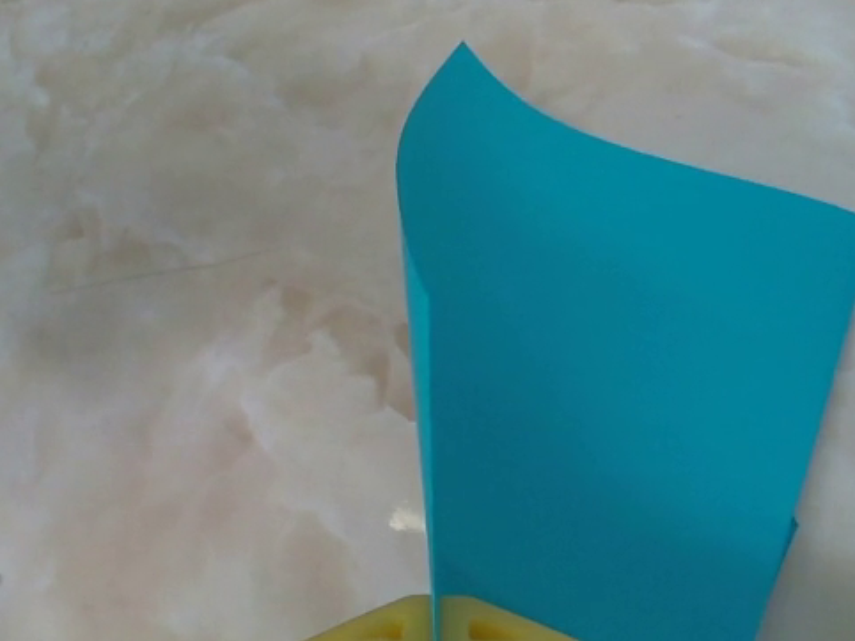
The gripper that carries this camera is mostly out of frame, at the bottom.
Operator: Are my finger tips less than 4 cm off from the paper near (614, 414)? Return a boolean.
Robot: False
